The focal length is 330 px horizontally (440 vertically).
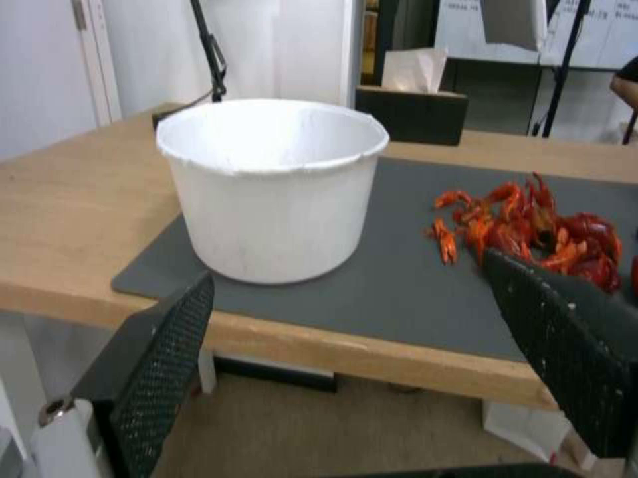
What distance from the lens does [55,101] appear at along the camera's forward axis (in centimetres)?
66.1

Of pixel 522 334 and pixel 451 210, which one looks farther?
pixel 451 210

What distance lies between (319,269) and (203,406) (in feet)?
3.079

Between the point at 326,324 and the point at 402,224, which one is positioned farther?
the point at 402,224

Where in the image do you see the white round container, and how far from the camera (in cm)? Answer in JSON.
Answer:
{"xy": [272, 185], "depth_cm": 26.5}

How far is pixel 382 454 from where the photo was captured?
102.7 centimetres

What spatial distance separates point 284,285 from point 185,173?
11.3cm

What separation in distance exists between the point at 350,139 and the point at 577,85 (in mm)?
2816

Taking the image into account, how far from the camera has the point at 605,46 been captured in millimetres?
2129

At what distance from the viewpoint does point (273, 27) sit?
2.731 ft

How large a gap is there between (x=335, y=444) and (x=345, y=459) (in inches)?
1.88

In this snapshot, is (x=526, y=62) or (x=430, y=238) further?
(x=526, y=62)

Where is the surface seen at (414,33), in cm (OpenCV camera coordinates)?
(71.7, -121.0, 248.1)

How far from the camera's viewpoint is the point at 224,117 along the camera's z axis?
426 mm

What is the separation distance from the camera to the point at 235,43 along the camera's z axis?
0.861 m

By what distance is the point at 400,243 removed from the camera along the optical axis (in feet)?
1.174

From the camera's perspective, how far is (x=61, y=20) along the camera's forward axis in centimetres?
65.4

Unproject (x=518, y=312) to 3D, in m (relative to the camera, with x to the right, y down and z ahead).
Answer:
(0.057, 0.015, 0.093)
